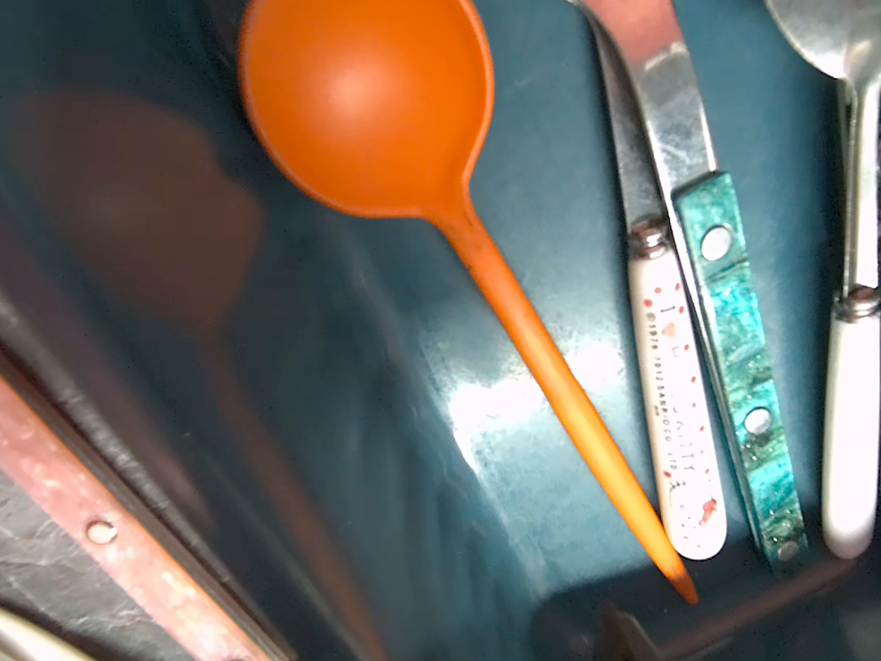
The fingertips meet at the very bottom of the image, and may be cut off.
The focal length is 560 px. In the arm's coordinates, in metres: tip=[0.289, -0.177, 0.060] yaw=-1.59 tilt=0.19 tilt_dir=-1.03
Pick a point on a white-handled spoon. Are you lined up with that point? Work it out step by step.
White-handled spoon: at (678, 398)
Spot straight below the gripper: (449, 493)
Gap right in the image ≈ 0.052 m
Gap up in the image ≈ 0.022 m
Image right, in the arm's axes = (cos(yaw), sin(yaw)) = (cos(-1.59), sin(-1.59)) = (-0.019, -1.000)
Image up, in the arm's axes = (-sin(yaw), cos(yaw)) = (1.000, -0.019)
Move = gap right × image right + gap up × image up = 0.052 × (-0.019, -1.000) + 0.022 × (1.000, -0.019) = (0.021, -0.052) m
New position = tip + move = (0.289, -0.177) + (0.021, -0.052) = (0.310, -0.229) m
Length of the move = √(0.021² + (-0.052)²) = 0.056 m
Lined up (within 0.02 m)? 0.056 ≥ 0.02, so no
